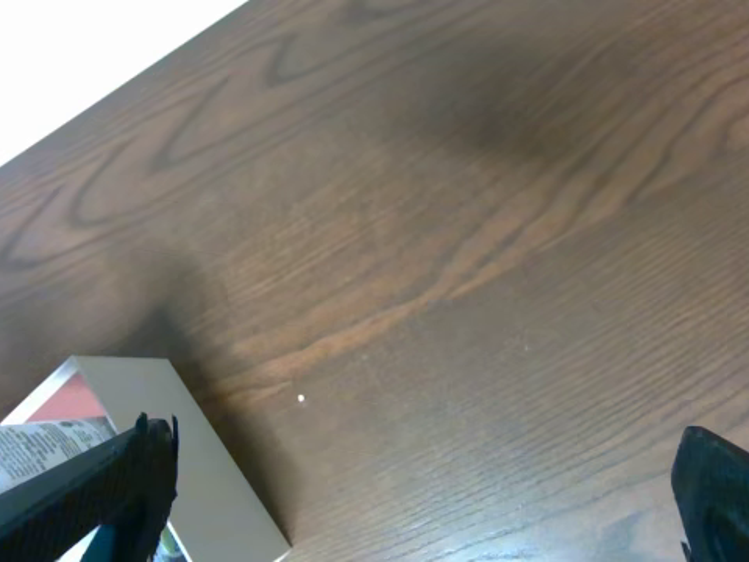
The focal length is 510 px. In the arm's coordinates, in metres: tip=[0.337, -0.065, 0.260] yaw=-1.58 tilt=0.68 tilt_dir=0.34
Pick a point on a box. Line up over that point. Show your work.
Box: at (117, 387)
Where the gripper would land: (528, 407)
Error right in the picture ≈ -0.280 m
Error up in the picture ≈ 0.010 m
Picture right, in the arm's axes = (cos(yaw), sin(yaw)) = (cos(-1.58), sin(-1.58)) = (-0.009, -1.000)
Picture up, in the arm's axes = (-sin(yaw), cos(yaw)) = (1.000, -0.009)
Move = error right × picture right + error up × picture up = -0.280 × (-0.009, -1.000) + 0.010 × (1.000, -0.009) = (0.013, 0.280) m
Goal = tip + move = (0.337, -0.065) + (0.013, 0.280) = (0.350, 0.215) m
Length of the move = √(0.013² + 0.280²) = 0.280 m
Lined up before moving (within 0.02 m)? 0.280 ≥ 0.02, so no
